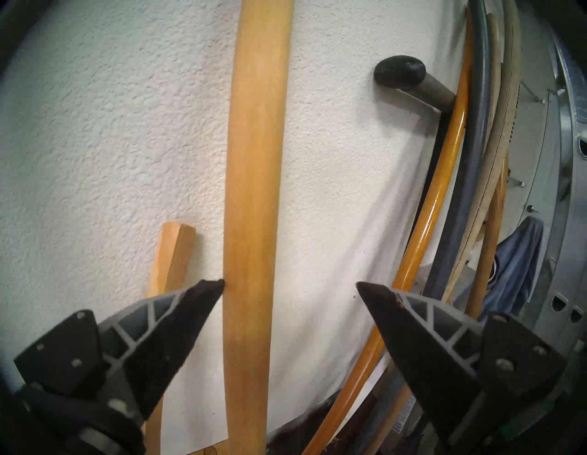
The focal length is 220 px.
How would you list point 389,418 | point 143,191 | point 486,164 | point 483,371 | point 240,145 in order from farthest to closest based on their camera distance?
point 389,418, point 486,164, point 143,191, point 240,145, point 483,371

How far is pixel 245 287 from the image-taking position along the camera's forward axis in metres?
0.11

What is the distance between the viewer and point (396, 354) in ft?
0.27

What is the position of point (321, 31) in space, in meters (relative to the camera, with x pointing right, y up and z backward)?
(0.028, 0.184, -0.186)

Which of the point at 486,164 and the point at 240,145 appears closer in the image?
the point at 240,145

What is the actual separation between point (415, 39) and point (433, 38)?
0.206 ft

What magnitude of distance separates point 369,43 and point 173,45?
210 mm

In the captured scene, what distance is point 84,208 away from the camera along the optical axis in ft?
0.45

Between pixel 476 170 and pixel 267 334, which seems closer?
pixel 267 334

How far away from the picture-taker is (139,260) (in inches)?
6.88

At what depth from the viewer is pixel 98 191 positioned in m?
0.14

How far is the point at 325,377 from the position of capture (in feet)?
1.81

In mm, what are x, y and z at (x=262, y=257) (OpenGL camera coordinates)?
(-15, -16, -112)

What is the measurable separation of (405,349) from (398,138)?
1.060ft

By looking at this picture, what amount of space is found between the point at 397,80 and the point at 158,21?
0.23 metres

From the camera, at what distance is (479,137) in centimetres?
27.0

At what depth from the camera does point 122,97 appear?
0.13 metres

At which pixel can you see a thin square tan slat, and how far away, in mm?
(173,254), 161 mm
